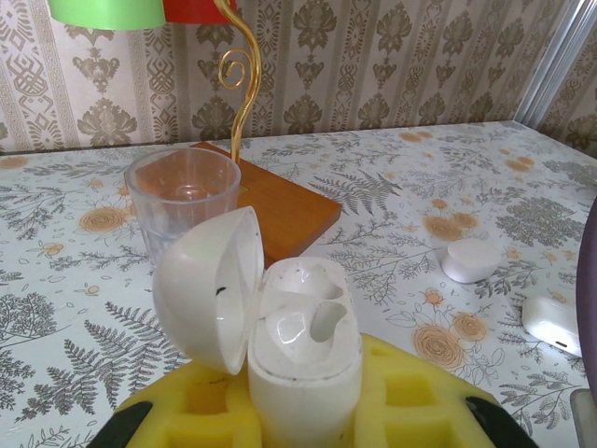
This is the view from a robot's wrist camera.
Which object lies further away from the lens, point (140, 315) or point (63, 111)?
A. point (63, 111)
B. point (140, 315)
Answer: A.
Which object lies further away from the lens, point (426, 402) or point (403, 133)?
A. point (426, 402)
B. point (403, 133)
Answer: B.
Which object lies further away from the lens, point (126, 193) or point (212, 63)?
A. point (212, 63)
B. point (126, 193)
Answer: A.
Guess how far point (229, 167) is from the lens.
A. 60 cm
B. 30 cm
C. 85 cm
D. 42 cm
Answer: B.
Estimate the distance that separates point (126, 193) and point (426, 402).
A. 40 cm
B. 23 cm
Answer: A.
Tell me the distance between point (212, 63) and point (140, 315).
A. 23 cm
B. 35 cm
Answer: B.
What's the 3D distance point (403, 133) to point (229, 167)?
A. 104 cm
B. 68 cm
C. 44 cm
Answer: C.
